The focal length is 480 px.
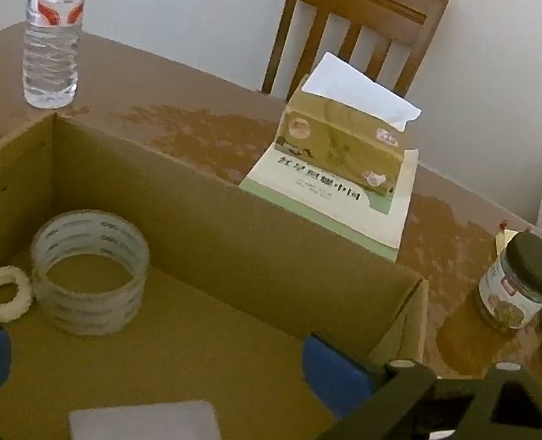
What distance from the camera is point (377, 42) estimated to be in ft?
3.75

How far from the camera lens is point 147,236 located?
0.35m

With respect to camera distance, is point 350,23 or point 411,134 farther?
point 411,134

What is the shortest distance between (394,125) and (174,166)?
0.28 metres

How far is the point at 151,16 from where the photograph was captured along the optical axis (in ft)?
4.33

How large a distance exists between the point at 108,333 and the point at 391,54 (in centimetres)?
105.3

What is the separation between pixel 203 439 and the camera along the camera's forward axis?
0.817 ft

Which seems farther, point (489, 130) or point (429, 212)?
point (489, 130)

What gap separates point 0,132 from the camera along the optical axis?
17.52 inches

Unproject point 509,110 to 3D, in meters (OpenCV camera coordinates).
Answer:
(0.643, -0.277, 1.147)

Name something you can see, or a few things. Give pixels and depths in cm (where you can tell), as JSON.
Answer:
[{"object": "cream ring", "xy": [4, 293]}, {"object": "tape roll", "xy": [89, 281]}, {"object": "white case", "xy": [147, 429], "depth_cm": 24.4}, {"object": "box", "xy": [240, 225], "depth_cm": 32.1}]

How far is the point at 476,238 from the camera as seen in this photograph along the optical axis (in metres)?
0.55

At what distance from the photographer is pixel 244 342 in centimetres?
35.0

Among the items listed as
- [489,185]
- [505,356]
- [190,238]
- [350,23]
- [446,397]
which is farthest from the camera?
[489,185]

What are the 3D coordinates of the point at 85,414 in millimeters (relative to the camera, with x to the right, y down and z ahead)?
(-98, 109, 238)

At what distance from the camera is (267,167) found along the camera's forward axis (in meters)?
0.49

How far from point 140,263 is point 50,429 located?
0.13 metres

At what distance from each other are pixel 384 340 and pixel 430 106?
3.403 ft
